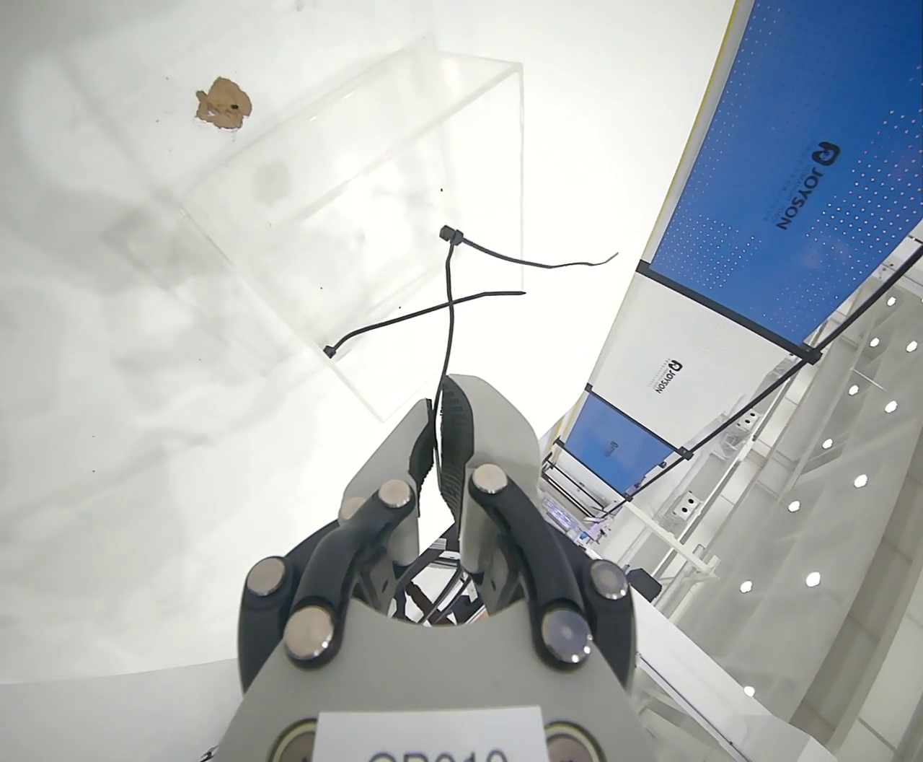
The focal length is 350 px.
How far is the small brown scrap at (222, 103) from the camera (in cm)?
9.7
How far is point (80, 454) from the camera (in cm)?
11.5
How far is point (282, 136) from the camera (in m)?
0.113
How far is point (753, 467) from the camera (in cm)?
431.8
